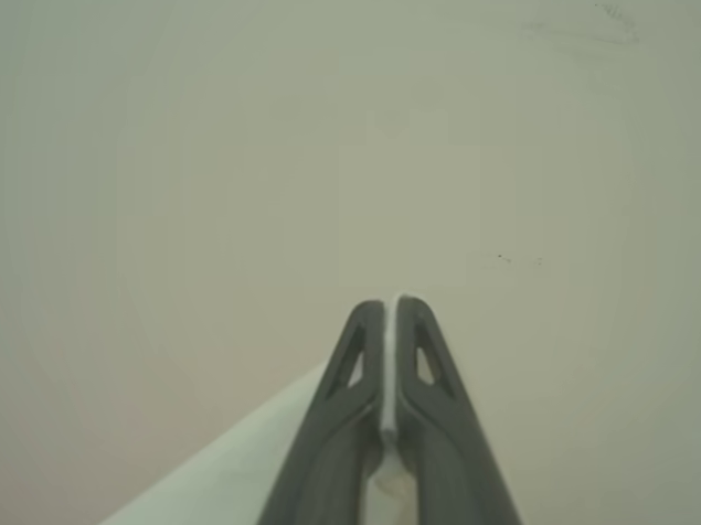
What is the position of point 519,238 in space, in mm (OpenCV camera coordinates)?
(91, -13, 283)

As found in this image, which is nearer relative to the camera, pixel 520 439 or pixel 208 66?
pixel 520 439

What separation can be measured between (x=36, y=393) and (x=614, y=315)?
12.22 inches

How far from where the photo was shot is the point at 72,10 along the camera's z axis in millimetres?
327

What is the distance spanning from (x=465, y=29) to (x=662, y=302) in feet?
0.584

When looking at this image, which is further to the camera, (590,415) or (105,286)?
(105,286)

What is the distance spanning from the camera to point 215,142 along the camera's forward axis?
0.314 metres

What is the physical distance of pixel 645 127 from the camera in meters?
0.266

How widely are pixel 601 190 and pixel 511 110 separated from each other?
0.063 m

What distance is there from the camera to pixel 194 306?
12.16 inches

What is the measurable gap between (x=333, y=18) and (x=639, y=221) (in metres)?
0.194

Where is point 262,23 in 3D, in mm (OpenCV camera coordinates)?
(-46, -128, 304)

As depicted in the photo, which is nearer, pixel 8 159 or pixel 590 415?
pixel 590 415

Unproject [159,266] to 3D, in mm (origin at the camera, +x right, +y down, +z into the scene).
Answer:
(-108, 2, 323)

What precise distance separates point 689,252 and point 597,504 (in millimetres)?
139

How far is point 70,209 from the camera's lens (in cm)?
33.3

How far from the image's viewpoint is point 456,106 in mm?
285

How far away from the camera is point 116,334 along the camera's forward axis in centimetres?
30.3

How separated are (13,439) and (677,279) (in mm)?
364

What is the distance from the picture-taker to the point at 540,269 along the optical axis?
282 millimetres

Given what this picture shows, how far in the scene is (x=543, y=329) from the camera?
28.2cm
